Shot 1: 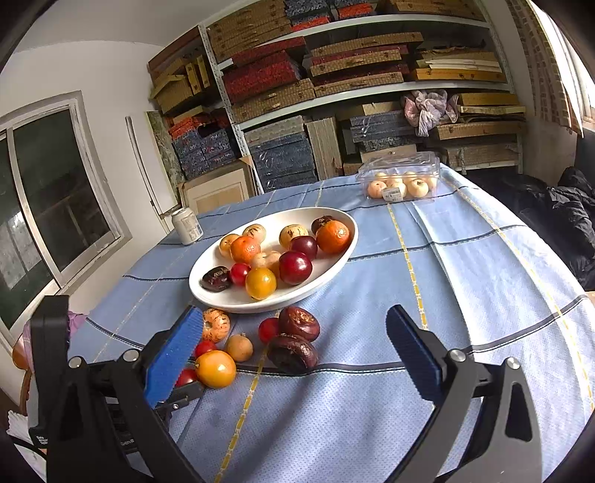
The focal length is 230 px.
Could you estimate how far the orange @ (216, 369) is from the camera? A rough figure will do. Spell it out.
Seventeen centimetres

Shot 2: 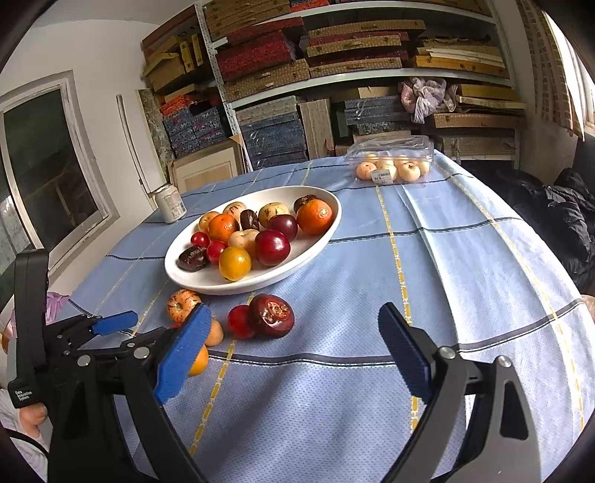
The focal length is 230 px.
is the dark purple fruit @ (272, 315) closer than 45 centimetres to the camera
Yes

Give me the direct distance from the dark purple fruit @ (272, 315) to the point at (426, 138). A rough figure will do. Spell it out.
Forty-three centimetres

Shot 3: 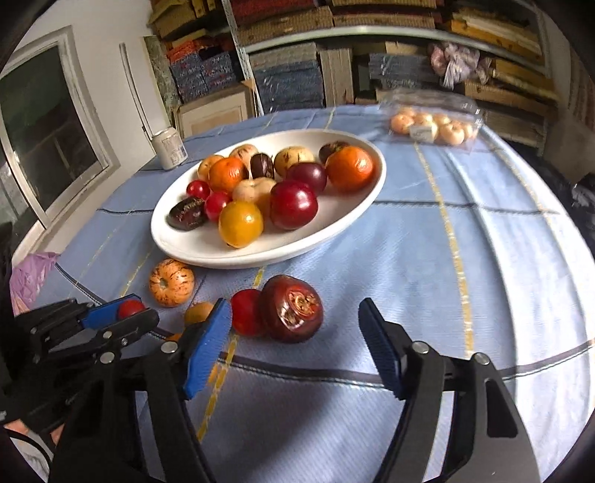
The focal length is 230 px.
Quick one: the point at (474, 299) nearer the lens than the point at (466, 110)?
Yes

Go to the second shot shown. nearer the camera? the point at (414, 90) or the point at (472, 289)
The point at (472, 289)

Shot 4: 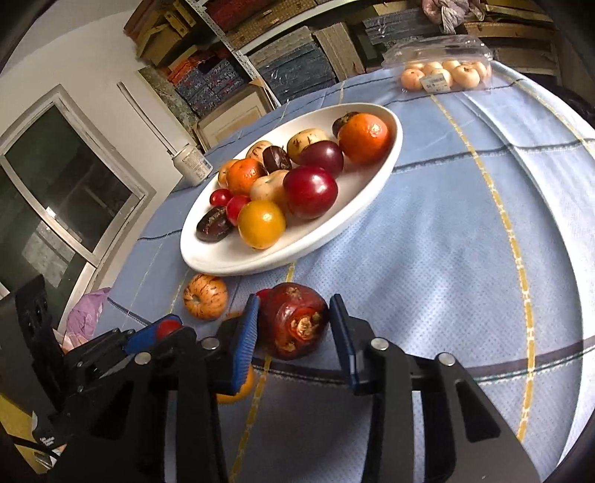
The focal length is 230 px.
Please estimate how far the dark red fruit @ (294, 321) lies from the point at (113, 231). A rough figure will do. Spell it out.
One hundred forty-nine centimetres

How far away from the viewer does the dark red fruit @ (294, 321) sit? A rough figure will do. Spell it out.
Eleven centimetres

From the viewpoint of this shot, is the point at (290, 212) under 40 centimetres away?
Yes

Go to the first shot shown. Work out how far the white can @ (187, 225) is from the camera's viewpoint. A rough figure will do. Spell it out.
Fifty-three centimetres

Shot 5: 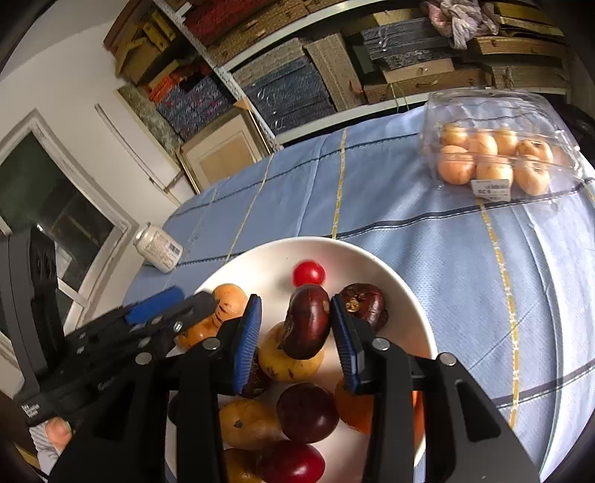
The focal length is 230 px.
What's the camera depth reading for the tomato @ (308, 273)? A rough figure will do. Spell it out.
Eighteen centimetres

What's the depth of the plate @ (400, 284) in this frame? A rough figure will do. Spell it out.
Thirteen centimetres

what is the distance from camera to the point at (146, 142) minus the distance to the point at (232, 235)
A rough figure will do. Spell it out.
Eighty-two centimetres

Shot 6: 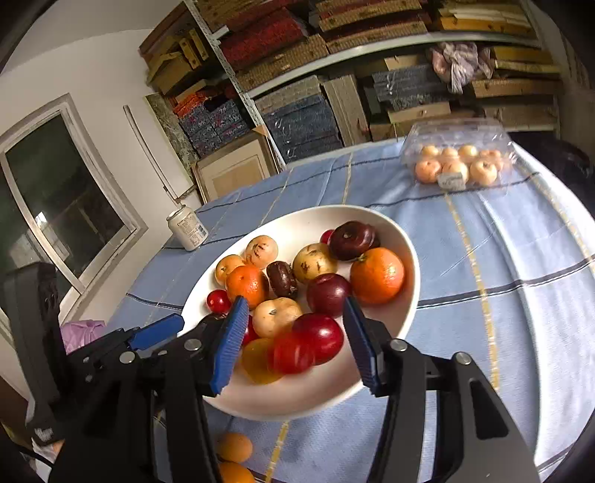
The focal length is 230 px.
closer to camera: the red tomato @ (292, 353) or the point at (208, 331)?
The point at (208, 331)

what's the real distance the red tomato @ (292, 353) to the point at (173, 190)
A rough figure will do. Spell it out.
One hundred fifty-nine centimetres

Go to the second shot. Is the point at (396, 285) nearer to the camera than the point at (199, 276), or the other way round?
The point at (396, 285)

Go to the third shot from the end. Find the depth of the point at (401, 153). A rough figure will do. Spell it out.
Nineteen centimetres

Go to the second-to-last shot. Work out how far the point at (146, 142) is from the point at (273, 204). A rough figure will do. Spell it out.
One hundred forty centimetres

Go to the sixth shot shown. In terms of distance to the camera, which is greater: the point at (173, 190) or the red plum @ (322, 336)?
The point at (173, 190)

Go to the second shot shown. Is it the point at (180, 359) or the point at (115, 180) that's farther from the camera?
The point at (115, 180)

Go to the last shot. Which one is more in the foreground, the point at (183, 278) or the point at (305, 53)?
The point at (183, 278)

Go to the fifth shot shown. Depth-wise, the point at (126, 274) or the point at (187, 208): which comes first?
The point at (187, 208)

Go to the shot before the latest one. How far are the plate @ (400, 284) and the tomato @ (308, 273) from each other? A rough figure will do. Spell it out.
Seven centimetres

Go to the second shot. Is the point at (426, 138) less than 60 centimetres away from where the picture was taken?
Yes

